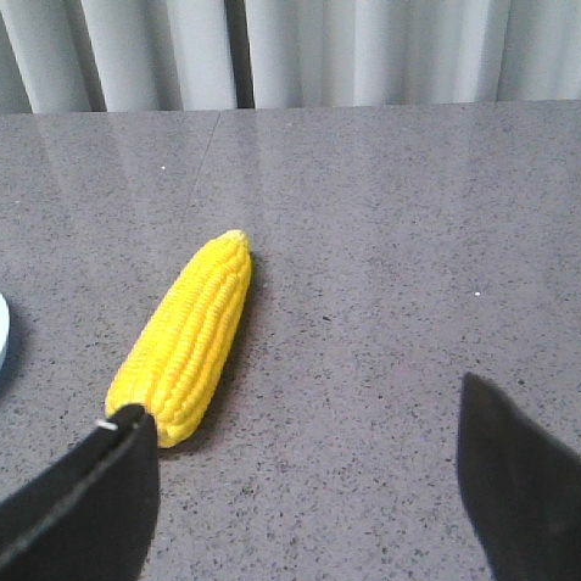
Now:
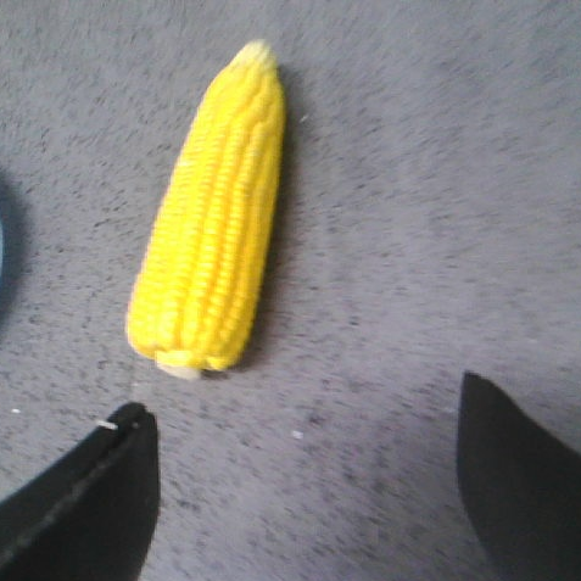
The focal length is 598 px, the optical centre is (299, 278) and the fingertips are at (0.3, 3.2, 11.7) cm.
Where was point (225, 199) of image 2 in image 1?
[201, 314]
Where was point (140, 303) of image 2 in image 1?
[121, 378]
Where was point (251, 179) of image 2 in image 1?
[222, 306]
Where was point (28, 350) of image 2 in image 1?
[8, 433]
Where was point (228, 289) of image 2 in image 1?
[194, 373]
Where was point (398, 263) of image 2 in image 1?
[327, 383]
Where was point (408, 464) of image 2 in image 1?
[321, 526]
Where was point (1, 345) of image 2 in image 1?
out of view
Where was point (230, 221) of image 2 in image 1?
[203, 329]
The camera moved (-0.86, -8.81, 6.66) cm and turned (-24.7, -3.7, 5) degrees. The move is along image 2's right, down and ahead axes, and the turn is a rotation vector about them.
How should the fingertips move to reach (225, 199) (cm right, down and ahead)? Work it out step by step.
In image 1: (201, 314)
Lens distortion: small
With the camera's turn undone = (201, 314) rotated by (24.7, 3.7, -5) degrees = (227, 54)
Shift in y = 54 - 199 = -145 px
Pixels from centre = 54 - 278 = -224 px
Depth = (focal length * move down - pixels from centre * move ahead) / shift = (598 * (-8.81) - (-224) * 6.66) / (-145) = (-5268.38 - (-1491.84)) / (-145) = -3776.54 / (-145) = 26.0 cm
Right of the camera = (x - centre x) * depth / focal length = (225 - 299) * 26.0 / 598 = -3.2 cm
Down from the camera = (y - centre y) * depth / focal length = (199 - 278) * 26.0 / 598 = -3.4 cm
Offset = (right, down, depth) - fingertips = (-3.2, -3.4, 26.0) - (0.3, 3.2, 11.7) = (-3.5, -6.6, 14.3) cm
Would the fingertips close on that exact spot? no
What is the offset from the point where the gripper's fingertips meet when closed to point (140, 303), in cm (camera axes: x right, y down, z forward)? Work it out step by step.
In image 1: (121, 378)
Lens distortion: small
With the camera's turn undone = (121, 378) rotated by (24.7, 3.7, -5) degrees = (158, 130)
Shift in y = 130 - 303 = -173 px
Pixels from centre = 130 - 278 = -148 px
Depth = (focal length * move down - pixels from centre * move ahead) / shift = (598 * (-8.81) - (-148) * 6.66) / (-173) = (-5268.38 - (-985.68)) / (-173) = -4282.7 / (-173) = 24.8 cm
Right of the camera = (x - centre x) * depth / focal length = (140 - 299) * 24.8 / 598 = -6.6 cm
Down from the camera = (y - centre y) * depth / focal length = (303 - 278) * 24.8 / 598 = 1.0 cm
Offset = (right, down, depth) - fingertips = (-6.6, 1.0, 24.8) - (0.3, 3.2, 11.7) = (-6.9, -2.2, 13.1) cm
Would the fingertips close on that exact spot? no
